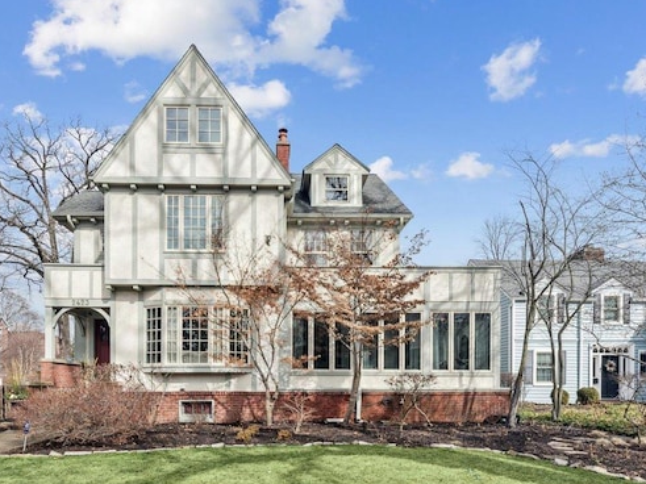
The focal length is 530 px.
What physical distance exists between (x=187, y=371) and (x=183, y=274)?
2774mm

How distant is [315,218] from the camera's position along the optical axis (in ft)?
62.1

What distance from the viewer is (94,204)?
18.7 metres

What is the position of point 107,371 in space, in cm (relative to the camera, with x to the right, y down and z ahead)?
(-560, 336, 1343)

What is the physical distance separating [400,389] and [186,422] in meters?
6.22

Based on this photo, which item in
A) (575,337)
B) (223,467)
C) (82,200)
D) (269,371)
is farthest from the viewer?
(575,337)

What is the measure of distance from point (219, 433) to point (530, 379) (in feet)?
65.1

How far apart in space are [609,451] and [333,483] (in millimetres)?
7110

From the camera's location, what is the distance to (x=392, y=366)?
16044 mm

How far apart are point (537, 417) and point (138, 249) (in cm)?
1434

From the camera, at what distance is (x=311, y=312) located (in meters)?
15.2

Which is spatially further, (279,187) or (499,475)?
(279,187)

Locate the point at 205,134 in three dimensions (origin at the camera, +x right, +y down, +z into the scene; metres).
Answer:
(-3.47, -3.17, 15.61)

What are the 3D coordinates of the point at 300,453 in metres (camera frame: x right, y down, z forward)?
(-0.45, 4.22, 10.55)

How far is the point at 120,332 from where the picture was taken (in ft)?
50.2

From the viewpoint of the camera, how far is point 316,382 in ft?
51.3

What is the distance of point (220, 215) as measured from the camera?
50.8ft

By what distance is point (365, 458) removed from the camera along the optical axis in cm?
1024

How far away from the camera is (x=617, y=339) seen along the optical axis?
28896 millimetres

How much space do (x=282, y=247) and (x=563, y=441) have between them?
28.9 ft

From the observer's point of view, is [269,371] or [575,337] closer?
[269,371]

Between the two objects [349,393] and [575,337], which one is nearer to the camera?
[349,393]

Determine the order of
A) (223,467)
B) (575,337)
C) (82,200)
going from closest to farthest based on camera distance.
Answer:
(223,467) → (82,200) → (575,337)
